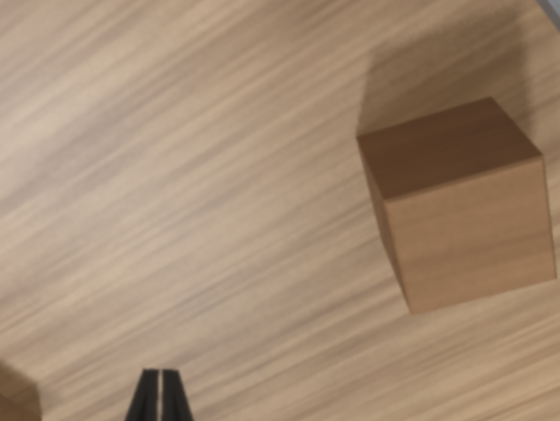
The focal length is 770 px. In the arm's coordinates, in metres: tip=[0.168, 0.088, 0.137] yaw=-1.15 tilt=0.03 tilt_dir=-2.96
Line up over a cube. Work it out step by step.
Cube: pixel (460, 204)
Going straight down, the gripper lands at: (168, 172)
Gap right in the picture ≈ 0.077 m
Gap up in the picture ≈ 0.015 m, after correcting for the viewing angle (in raw pixels, the point is below the landing spot)
Picture right, in the arm's axes = (cos(yaw), sin(yaw)) = (cos(-1.15), sin(-1.15)) = (0.408, -0.913)
Picture up, in the arm's axes = (-sin(yaw), cos(yaw)) = (0.913, 0.408)
Move = gap right × picture right + gap up × picture up = 0.077 × (0.408, -0.913) + 0.015 × (0.913, 0.408) = (0.045, -0.064) m
Target = tip + move = (0.168, 0.088) + (0.045, -0.064) = (0.213, 0.024) m
Length of the move = √(0.045² + (-0.064)²) = 0.078 m
Already lined up (within 0.02 m)? 0.078 ≥ 0.02, so no
